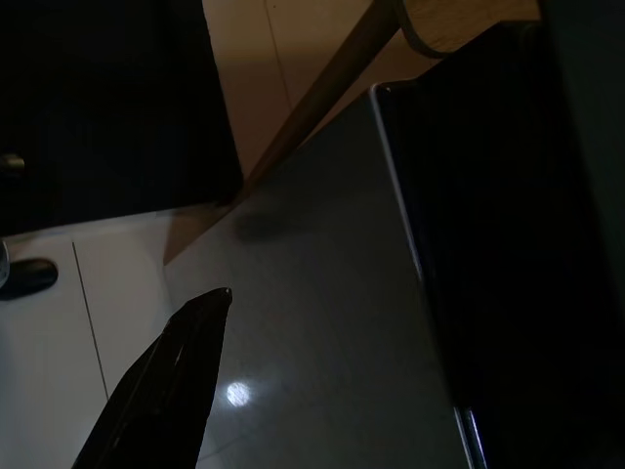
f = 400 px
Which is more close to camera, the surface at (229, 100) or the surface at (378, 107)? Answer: The surface at (378, 107)
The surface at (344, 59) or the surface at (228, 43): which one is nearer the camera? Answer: The surface at (344, 59)
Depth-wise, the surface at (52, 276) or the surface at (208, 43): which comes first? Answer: The surface at (52, 276)
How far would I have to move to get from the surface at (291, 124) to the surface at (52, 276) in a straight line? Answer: 484 mm
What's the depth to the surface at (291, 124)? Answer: 542 mm
